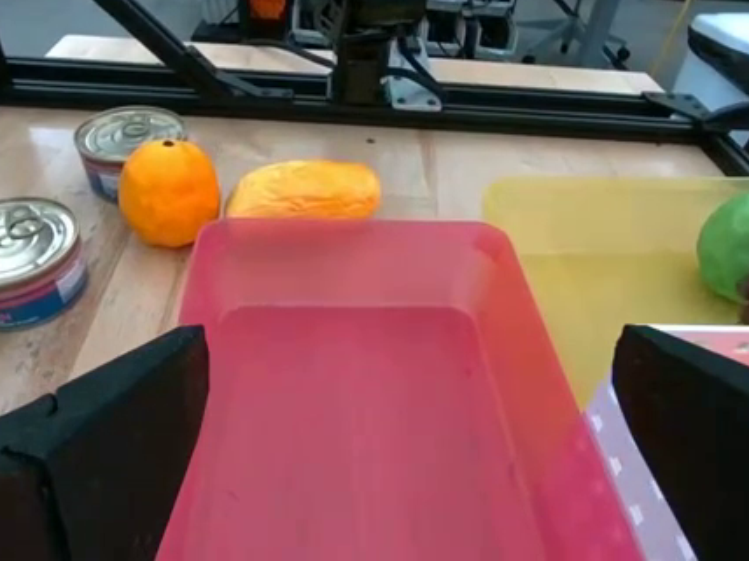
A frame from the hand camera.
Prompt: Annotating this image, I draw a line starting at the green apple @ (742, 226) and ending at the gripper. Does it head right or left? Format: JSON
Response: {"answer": "left"}

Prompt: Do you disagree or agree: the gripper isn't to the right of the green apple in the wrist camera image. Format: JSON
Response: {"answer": "agree"}

